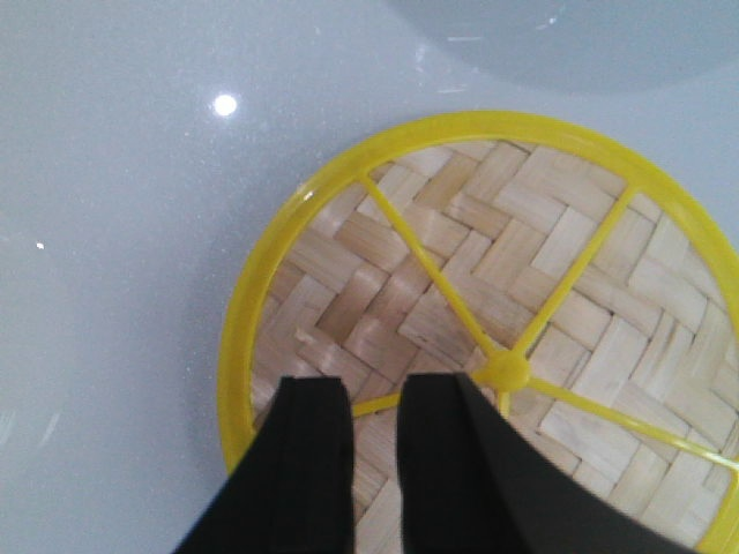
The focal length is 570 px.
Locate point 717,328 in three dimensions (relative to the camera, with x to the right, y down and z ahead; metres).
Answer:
(0.137, 0.025, 0.223)

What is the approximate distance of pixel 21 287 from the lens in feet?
0.835

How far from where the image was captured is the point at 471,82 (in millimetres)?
272

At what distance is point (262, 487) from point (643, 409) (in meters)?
0.174

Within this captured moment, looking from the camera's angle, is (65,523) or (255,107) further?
(255,107)

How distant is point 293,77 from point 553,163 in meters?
0.128

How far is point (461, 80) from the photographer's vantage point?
0.894 feet

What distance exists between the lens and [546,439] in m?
0.202

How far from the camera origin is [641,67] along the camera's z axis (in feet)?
0.896

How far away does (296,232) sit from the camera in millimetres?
236

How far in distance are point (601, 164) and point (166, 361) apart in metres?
0.203

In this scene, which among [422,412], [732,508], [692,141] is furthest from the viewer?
[692,141]

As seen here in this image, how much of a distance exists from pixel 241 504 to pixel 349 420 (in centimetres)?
3.2

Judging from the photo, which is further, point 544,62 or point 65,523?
point 544,62

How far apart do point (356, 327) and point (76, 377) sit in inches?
4.97

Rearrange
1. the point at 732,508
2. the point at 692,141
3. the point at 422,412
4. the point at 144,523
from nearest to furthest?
the point at 422,412
the point at 732,508
the point at 144,523
the point at 692,141

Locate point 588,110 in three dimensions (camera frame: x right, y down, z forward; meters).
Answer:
(0.104, -0.072, 0.269)

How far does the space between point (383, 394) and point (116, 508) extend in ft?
0.405

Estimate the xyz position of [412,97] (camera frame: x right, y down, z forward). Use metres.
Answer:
(0.022, -0.079, 0.271)

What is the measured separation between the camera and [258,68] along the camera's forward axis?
0.904 ft

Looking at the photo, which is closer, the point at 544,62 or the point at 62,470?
the point at 62,470

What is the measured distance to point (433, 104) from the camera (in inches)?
10.63

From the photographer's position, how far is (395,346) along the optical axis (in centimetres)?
21.2
